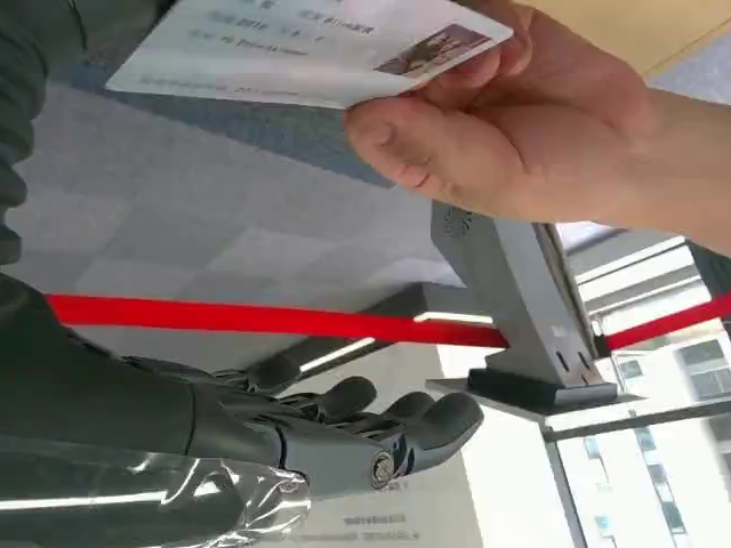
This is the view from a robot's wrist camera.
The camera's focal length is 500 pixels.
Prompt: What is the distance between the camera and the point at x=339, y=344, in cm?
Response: Roughly 355.2 cm.

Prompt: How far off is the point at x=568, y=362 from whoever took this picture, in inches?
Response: Roughly 44.0 in.

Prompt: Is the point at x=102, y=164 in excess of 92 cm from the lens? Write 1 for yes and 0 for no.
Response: 1

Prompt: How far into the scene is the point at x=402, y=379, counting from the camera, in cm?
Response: Roughly 311.0 cm.

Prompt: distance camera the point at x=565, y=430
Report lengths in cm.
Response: Roughly 351.5 cm.

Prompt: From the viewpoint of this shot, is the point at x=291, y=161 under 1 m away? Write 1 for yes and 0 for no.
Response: 0

